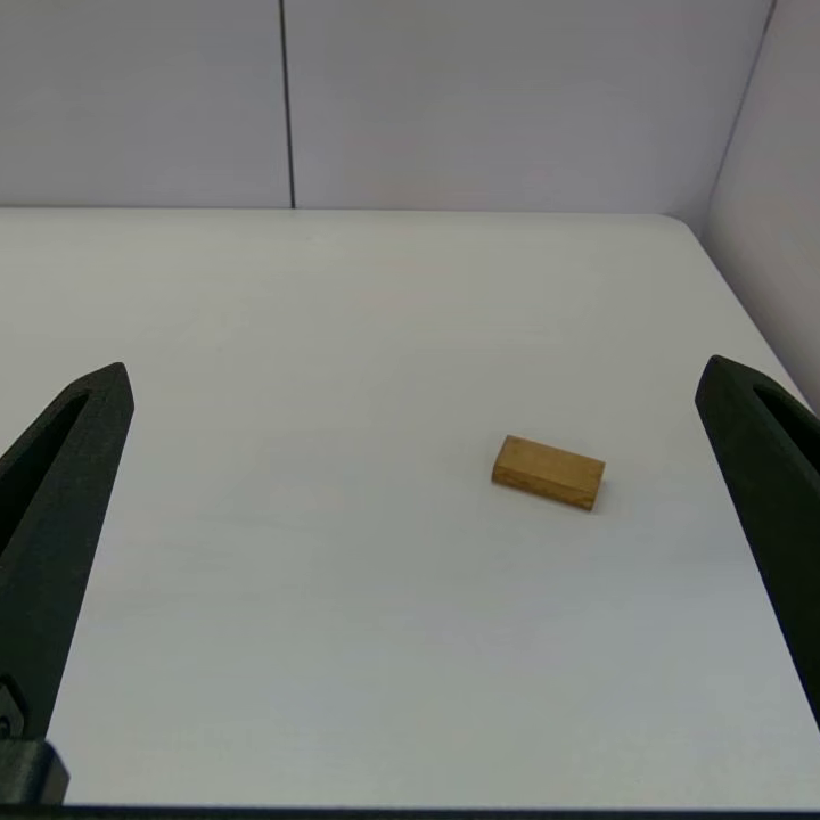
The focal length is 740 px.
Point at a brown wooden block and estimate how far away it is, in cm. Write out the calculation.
Pixel: (538, 468)
Edges: (496, 456), (598, 486)
Size in pixels = √((598 − 496)² + (486 − 456)²) = 106 px
True size ≈ 5.8 cm
Distance from the camera = focal length × true size / size in pixels = 740 × 5.8 / 106 = 40.5 cm
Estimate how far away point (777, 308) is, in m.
0.56
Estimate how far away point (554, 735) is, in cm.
31.0
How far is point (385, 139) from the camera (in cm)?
66.4
